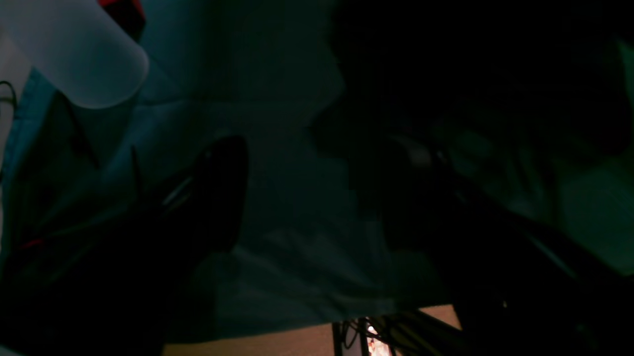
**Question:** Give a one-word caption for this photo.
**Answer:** Cloth

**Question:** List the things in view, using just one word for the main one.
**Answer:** Fabric

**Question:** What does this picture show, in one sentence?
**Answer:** A dimly lit view of a dark green cloth spread over a surface, with two black gripper fingers in front, a pale rounded object at the top left and some wires at the bottom.

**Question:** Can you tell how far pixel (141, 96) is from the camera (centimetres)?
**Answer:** 25.8

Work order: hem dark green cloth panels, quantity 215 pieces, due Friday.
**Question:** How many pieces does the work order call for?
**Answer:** 215 pieces

